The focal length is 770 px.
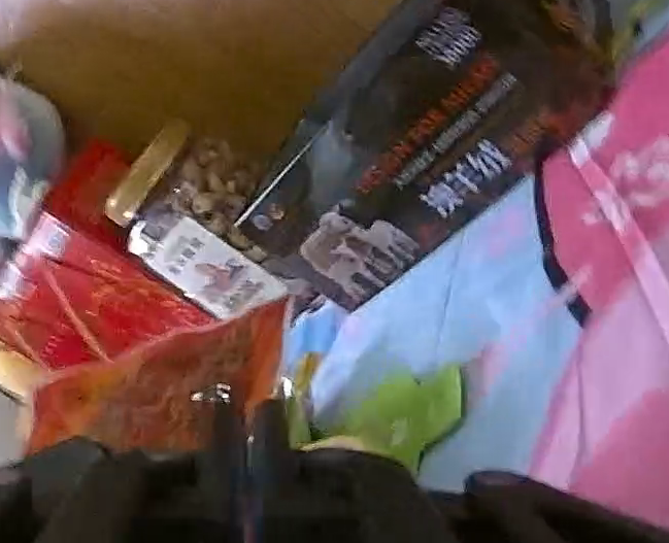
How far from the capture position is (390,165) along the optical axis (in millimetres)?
365

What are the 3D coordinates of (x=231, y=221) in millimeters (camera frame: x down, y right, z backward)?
(-35, -71, -525)

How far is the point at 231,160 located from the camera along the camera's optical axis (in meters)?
0.547

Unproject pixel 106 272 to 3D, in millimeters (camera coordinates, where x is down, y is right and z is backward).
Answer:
(1, -177, -579)

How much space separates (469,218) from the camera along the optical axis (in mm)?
375

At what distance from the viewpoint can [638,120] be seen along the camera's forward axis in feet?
0.912

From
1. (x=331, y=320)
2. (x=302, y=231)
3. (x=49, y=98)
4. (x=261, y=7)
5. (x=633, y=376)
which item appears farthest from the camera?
(x=49, y=98)

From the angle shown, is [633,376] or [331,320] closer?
[633,376]

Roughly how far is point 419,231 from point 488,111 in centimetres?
8.2

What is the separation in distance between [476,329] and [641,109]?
10.8 cm

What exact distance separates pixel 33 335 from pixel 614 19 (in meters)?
0.548

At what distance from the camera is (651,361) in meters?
0.200

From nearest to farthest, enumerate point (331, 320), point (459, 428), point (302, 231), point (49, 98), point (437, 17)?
point (459, 428) → point (437, 17) → point (302, 231) → point (331, 320) → point (49, 98)

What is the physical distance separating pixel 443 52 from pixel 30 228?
394mm

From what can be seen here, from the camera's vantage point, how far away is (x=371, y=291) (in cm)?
42.9

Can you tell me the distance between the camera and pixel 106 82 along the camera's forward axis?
62.3cm

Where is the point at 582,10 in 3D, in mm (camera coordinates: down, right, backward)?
(-128, 127, -355)

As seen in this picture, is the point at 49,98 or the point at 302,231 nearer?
the point at 302,231

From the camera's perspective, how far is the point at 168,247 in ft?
1.760

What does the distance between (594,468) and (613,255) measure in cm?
7.9

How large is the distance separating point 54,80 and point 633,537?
0.654m

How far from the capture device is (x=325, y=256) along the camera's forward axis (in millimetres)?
421
